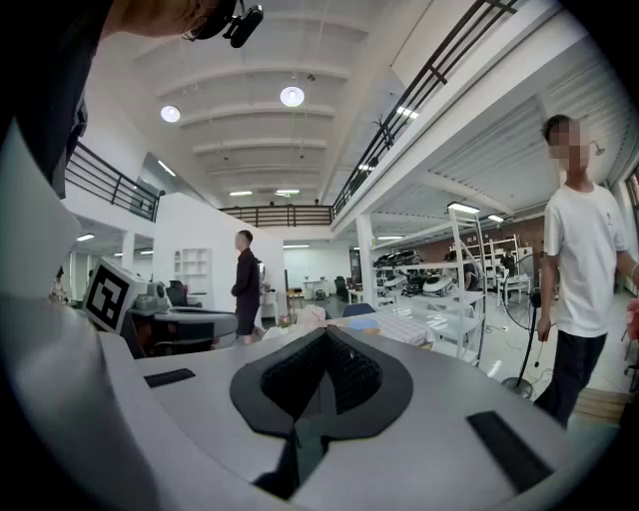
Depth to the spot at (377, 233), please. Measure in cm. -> 566.0 centimetres
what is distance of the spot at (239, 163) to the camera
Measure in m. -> 5.771 metres
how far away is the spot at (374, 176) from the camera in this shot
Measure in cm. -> 230.8 centimetres
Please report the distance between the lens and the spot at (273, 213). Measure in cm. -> 545.9 centimetres
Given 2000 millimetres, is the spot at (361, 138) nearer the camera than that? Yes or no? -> no
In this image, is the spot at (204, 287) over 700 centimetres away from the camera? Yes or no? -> no
